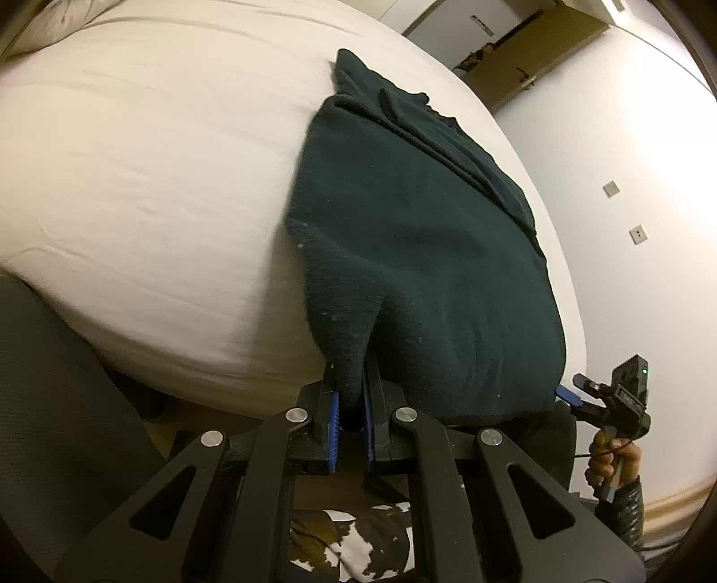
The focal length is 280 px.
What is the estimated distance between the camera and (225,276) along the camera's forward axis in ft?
0.564

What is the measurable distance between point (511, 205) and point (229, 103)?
1.857 ft

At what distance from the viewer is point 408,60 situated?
714 mm

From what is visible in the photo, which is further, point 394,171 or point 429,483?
point 394,171

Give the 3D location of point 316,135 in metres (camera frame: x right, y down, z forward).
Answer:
(-0.036, -0.162, 0.255)

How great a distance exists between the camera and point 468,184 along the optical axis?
44.3cm

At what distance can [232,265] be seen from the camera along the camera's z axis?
0.176 m

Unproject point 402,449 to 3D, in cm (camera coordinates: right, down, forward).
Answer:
(1.5, 4.5, 6.9)

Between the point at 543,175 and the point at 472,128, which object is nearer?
the point at 472,128

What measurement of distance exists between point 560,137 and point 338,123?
2.272 metres

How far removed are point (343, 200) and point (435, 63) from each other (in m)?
1.543

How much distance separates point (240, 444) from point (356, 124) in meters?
0.350

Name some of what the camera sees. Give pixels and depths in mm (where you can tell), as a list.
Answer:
- white mattress (148,189): 149 mm
- dark green knitted garment (421,250)

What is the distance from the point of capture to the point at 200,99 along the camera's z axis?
0.183m

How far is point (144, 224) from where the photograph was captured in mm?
144

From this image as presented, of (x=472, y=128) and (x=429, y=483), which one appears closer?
(x=429, y=483)

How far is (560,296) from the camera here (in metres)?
0.575

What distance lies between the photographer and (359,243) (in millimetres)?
234
